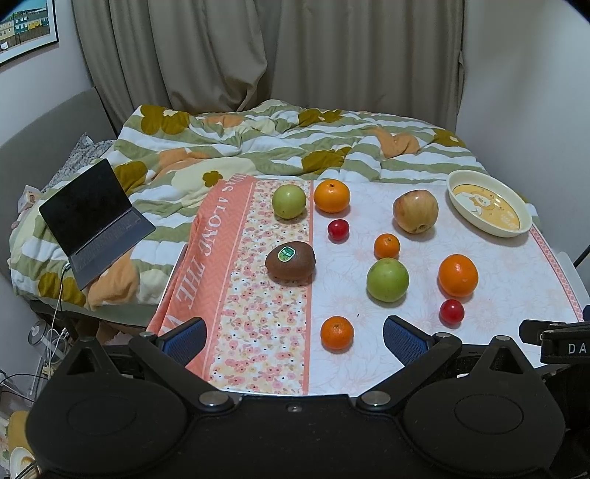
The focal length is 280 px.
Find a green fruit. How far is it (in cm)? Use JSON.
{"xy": [388, 278], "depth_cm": 30.9}
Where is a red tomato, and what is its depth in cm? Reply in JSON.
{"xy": [451, 313], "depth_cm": 29.0}
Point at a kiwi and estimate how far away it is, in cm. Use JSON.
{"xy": [291, 260], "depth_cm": 33.5}
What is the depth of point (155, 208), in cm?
79.7
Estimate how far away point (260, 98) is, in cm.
136.5
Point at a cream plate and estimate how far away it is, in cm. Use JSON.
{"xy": [482, 198], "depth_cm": 47.5}
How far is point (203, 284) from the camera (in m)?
0.356
